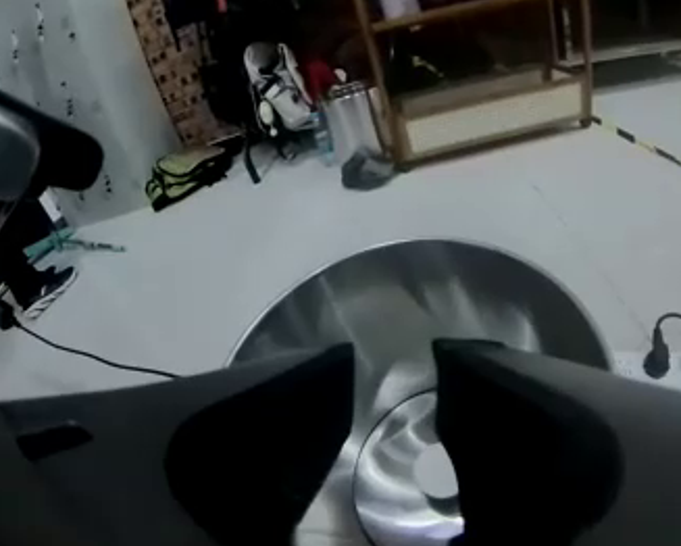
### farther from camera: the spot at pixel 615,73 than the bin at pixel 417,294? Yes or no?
Yes.

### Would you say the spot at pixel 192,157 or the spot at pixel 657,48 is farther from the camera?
The spot at pixel 192,157.

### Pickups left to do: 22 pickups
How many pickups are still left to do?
There are 22 pickups left to do.

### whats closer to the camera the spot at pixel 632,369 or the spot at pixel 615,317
The spot at pixel 632,369.

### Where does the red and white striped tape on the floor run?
The tape is black and yellow, at the right.

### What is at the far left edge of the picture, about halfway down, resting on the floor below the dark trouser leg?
A shoe

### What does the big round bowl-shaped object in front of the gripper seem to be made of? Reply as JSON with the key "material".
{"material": "metal"}

